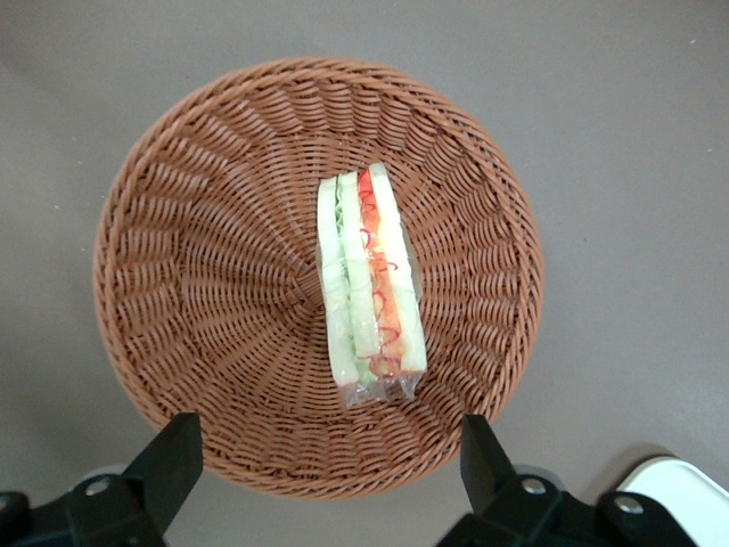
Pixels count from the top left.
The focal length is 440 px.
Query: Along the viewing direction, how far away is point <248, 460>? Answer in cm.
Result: around 31.1 cm
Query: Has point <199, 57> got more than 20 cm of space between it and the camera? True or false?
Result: true
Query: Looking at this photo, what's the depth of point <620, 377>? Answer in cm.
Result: around 35.6 cm
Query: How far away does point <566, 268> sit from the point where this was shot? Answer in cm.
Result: around 34.3 cm
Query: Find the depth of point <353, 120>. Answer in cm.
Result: around 30.2 cm
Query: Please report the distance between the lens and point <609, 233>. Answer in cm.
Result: around 33.9 cm
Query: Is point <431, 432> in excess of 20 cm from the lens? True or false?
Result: true
